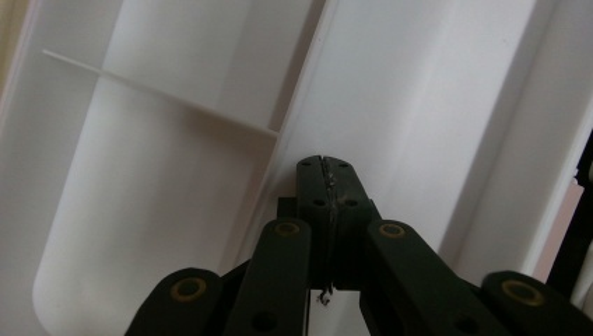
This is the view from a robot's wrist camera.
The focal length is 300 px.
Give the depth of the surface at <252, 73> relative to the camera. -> Roughly 11.4 centimeters
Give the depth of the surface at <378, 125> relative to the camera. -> Roughly 11.4 centimeters
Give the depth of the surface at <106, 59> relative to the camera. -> Roughly 11.4 centimeters
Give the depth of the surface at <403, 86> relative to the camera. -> Roughly 11.3 centimeters
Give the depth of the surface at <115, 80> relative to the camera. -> Roughly 11.4 centimeters
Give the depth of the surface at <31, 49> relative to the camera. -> Roughly 8.8 centimeters
